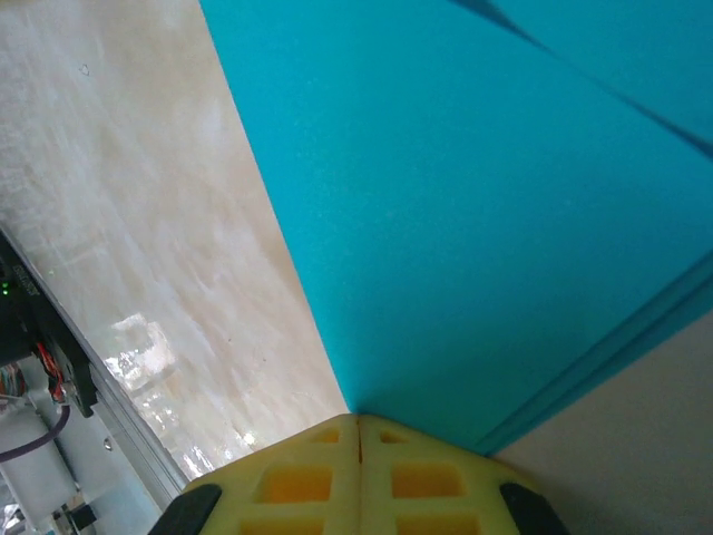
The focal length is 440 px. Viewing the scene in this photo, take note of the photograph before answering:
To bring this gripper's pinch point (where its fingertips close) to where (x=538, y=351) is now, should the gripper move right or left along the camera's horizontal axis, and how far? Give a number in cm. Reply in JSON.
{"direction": "right", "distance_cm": 2.4}

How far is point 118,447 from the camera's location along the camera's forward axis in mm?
299

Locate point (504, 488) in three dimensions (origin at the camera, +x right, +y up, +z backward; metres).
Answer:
(0.021, -0.031, -0.063)

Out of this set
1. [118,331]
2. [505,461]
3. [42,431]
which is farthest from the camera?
[42,431]

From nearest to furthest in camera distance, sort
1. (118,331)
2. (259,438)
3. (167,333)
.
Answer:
(259,438) → (167,333) → (118,331)

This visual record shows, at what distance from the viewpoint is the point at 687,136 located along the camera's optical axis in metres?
0.041

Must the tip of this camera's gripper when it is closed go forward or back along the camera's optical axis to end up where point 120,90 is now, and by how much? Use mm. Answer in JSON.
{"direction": "forward", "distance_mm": 28}

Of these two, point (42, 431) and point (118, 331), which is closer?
point (118, 331)

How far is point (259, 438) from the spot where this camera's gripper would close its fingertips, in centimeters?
5.4

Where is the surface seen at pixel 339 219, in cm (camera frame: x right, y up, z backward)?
(-0.3, 0.9, -7.6)

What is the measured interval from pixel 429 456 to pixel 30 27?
190mm

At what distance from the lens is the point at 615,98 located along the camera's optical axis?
1.71 inches

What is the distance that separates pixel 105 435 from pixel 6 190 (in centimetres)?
18.6

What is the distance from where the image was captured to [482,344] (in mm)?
64

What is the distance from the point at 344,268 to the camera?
0.079 metres

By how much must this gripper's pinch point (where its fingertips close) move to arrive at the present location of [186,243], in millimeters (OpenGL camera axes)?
(-49, 43, -31)

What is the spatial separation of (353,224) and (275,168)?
2.2 cm

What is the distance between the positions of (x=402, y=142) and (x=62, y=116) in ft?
0.516

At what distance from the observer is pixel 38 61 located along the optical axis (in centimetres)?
16.0

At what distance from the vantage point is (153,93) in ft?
0.356

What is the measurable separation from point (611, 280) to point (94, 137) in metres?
0.160

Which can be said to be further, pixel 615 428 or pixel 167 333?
pixel 167 333

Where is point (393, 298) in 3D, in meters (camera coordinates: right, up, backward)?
(0.006, -0.004, -0.074)

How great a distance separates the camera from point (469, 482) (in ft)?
0.212

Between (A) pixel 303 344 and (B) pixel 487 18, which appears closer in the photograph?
(B) pixel 487 18

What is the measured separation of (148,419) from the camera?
0.746ft
